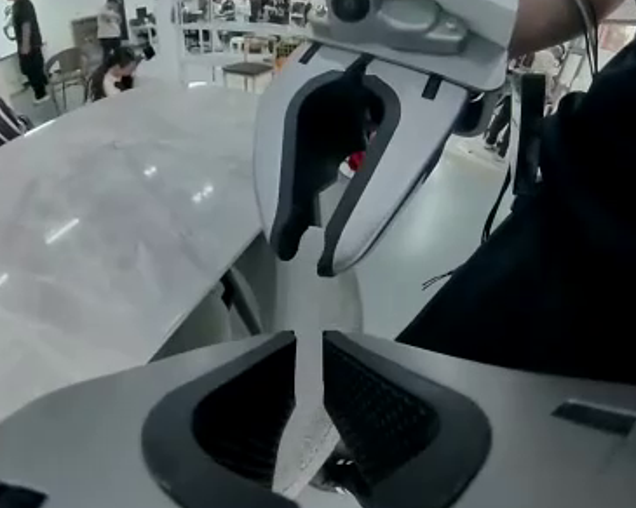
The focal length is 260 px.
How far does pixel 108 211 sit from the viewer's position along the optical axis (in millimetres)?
289

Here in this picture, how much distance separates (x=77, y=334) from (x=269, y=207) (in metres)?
0.232

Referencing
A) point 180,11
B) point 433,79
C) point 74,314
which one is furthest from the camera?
point 180,11

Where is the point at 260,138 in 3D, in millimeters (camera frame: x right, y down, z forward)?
(-29, -58, 123)

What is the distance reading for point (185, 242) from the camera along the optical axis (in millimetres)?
277

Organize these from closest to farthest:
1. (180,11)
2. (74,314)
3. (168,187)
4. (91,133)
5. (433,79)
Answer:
(433,79), (74,314), (168,187), (91,133), (180,11)

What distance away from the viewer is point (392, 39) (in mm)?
91

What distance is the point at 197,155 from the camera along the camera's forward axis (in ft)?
1.281

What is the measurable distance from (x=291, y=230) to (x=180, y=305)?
169 mm

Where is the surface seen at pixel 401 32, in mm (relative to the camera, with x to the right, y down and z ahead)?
(38, -94, 86)

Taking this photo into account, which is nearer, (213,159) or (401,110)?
(401,110)

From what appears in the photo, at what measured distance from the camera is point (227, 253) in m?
0.277

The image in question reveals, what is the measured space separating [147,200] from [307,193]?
0.942ft

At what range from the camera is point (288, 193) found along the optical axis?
0.118m

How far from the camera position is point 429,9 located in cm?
7.7

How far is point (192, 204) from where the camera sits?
1.039 feet

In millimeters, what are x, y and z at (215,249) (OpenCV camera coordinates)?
(-111, -3, 276)

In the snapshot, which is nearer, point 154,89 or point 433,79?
point 433,79

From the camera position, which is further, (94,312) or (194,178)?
(194,178)

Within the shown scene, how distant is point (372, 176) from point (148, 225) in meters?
0.290

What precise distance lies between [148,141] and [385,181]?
49.2cm

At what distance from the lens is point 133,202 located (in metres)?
0.305

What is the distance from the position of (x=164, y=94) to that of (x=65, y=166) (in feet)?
1.242
